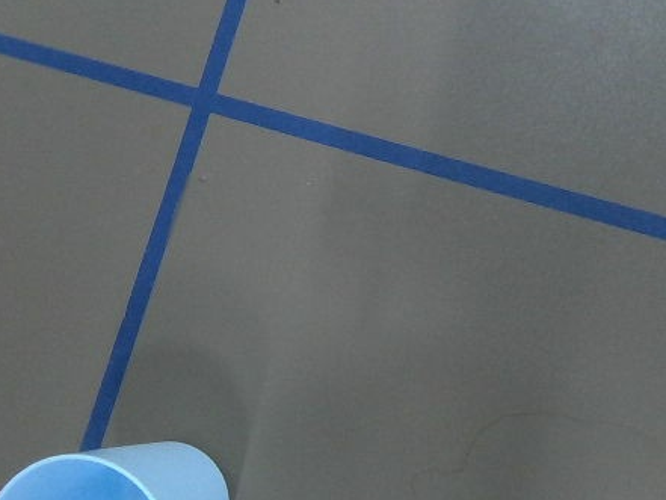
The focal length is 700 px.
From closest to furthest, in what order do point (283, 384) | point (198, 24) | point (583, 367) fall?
point (583, 367)
point (283, 384)
point (198, 24)

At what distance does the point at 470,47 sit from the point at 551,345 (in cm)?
14.3

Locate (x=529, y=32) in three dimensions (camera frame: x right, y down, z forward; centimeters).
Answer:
(9.1, -10.0, 31.9)

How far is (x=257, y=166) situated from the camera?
0.34 m

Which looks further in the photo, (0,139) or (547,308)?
(0,139)

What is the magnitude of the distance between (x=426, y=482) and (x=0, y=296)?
0.761ft

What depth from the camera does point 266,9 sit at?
34.8cm

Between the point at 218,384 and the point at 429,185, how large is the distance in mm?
138

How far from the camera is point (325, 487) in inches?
12.65

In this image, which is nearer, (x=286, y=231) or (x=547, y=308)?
(x=547, y=308)

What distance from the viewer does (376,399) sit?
0.32 meters

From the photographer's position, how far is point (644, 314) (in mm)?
298

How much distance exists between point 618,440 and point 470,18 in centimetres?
20.3

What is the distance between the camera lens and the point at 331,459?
322mm

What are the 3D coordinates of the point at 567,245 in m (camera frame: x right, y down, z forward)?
(0.105, -0.002, 0.308)

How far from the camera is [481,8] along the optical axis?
325 millimetres

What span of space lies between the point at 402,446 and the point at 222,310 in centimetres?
10.7

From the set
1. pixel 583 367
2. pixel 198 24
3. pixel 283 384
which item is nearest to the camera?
pixel 583 367

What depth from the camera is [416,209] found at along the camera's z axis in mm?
324

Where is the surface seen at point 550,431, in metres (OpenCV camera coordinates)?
(0.097, 0.081, 0.302)

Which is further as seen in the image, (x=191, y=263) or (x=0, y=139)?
(x=0, y=139)

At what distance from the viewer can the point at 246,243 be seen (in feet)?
1.11

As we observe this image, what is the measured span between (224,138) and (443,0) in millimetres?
124
